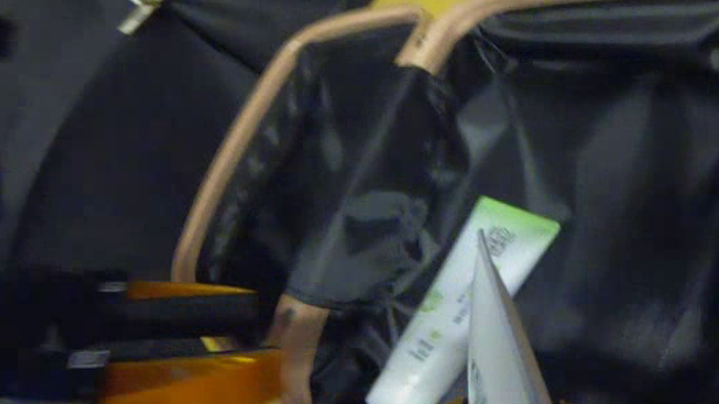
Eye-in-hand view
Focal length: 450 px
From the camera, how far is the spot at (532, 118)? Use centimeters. The camera is 26.0 cm from the spot at (532, 118).
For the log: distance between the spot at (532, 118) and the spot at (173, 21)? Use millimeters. 557 mm
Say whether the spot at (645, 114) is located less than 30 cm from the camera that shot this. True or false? True.
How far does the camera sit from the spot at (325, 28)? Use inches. I'd say 14.9 in.
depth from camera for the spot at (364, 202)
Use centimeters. 25.8 cm, roughly.
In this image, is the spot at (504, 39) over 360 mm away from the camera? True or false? False.
